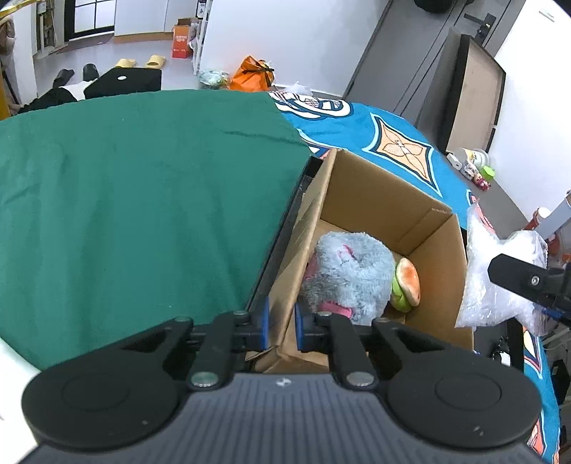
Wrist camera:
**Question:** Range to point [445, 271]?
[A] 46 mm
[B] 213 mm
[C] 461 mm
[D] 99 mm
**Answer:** B

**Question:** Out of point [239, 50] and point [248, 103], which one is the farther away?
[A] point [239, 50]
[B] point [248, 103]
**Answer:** A

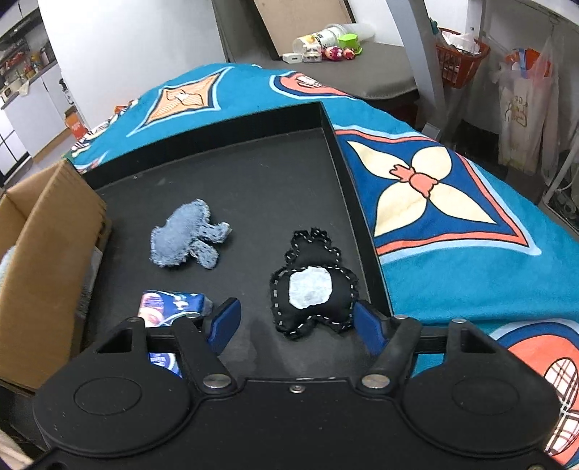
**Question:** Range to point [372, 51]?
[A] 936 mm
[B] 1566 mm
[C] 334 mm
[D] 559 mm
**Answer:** D

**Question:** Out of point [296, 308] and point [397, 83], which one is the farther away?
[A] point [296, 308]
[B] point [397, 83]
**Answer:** B

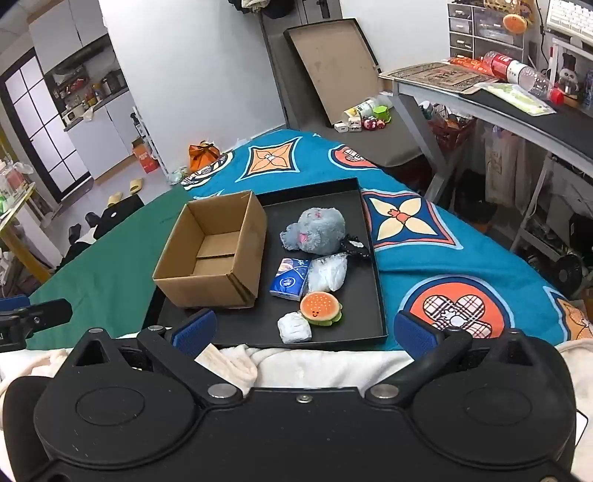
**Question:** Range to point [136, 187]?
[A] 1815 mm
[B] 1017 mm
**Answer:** A

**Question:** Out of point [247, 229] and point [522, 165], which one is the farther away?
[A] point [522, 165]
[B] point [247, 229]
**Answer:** A

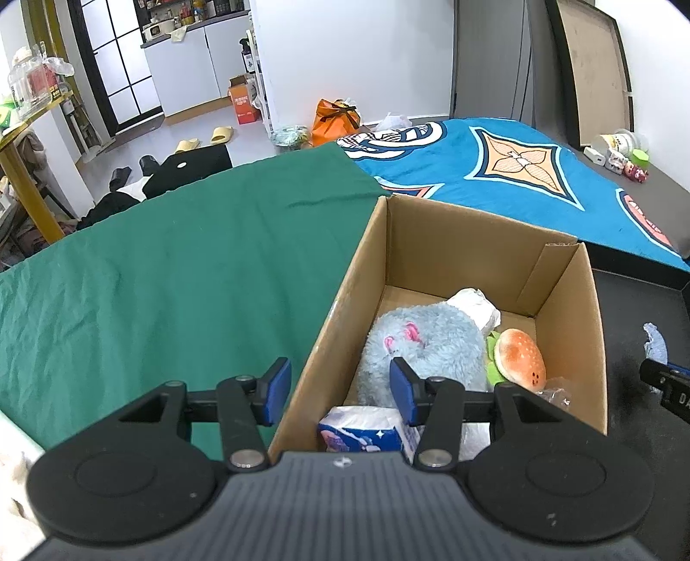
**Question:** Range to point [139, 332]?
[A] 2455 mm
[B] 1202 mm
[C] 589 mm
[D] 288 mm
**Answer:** D

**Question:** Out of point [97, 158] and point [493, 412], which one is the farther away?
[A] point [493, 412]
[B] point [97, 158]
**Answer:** B

